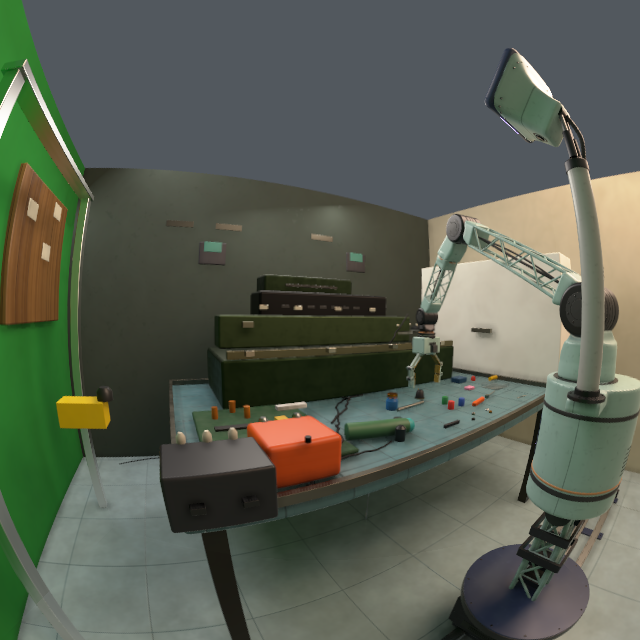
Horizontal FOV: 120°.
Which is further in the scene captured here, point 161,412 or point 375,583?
point 161,412

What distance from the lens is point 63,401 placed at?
742 millimetres

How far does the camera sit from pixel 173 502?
0.432 meters

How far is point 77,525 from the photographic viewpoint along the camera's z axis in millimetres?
1017

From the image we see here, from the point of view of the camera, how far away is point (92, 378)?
6.003 feet

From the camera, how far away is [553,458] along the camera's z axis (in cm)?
54.1

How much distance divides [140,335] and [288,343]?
119.6 cm

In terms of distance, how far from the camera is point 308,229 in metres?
2.641

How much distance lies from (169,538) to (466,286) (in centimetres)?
245.0

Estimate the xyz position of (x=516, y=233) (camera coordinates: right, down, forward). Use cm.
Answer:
(182.1, -80.2, 235.1)

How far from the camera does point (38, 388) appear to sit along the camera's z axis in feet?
3.847

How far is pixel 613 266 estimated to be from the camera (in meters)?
1.544

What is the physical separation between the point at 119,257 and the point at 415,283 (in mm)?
2893

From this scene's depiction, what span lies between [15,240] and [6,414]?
0.777 metres

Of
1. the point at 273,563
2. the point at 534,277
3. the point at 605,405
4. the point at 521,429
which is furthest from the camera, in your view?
the point at 521,429

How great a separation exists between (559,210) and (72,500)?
4.177 m

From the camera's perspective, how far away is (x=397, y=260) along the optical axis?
3133 millimetres

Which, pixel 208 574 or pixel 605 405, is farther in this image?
pixel 208 574

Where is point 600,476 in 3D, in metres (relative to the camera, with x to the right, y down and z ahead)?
(0.656, 0.366, 0.430)

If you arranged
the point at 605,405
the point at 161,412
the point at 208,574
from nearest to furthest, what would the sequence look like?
the point at 605,405, the point at 208,574, the point at 161,412

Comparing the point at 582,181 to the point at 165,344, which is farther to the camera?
the point at 165,344

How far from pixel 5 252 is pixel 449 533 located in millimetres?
2557

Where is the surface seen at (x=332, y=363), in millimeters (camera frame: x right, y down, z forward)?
(59, 205, 1433)
